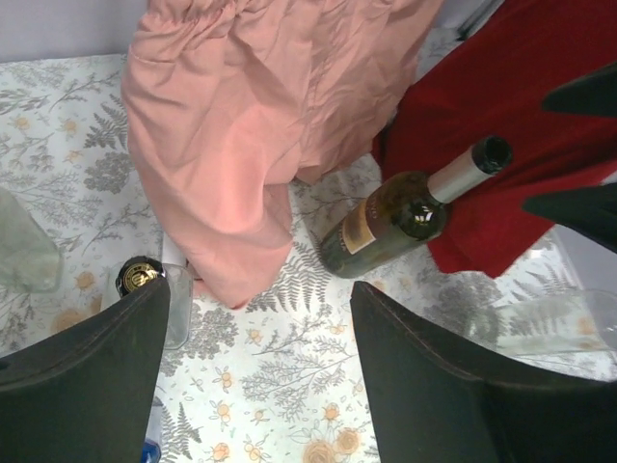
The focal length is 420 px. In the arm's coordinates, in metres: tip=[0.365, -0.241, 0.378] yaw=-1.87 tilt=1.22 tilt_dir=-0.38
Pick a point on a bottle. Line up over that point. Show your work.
Bottle: pixel (397, 219)
Spot straight below the gripper: (191, 353)
Offset right in the image ≈ 0.172 m
Offset up in the image ≈ 0.115 m
Image right, in the arm's axes = (cos(yaw), sin(yaw)) = (cos(-1.87), sin(-1.87)) = (-0.295, -0.956)
Image up, in the arm's axes = (-sin(yaw), cos(yaw)) = (0.956, -0.295)
Move = offset right · image right + offset up · image up = 0.172 · (-0.295, -0.956) + 0.115 · (0.956, -0.295) = (0.059, -0.198) m
New position = tip + move = (0.365, -0.241) + (0.059, -0.198) = (0.424, -0.439) m
Distance to move = √(0.059² + (-0.198)²) = 0.207 m
Lined up before moving (within 0.02 m)? 0.207 ≥ 0.02, so no
